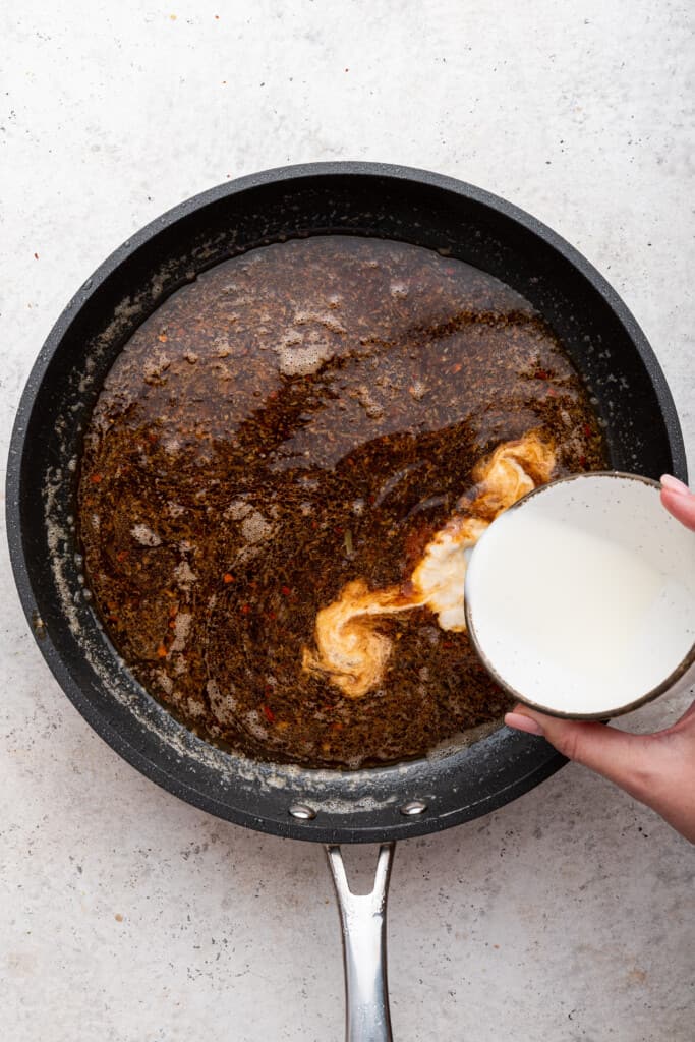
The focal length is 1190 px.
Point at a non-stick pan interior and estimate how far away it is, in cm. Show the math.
Position in the image: (75, 398)
Edge pixels: (169, 789), (429, 174)
Size in the image = sqrt((429 - 169)^2 + (789 - 174)^2) = 668 px
Actual size ≈ 29.0 cm
Depth = focal length * actual size / size in the image = 1190 * 29.0 / 668 = 51.7 cm
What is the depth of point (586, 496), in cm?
44.9
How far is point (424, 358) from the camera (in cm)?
51.1
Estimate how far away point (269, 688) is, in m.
0.51
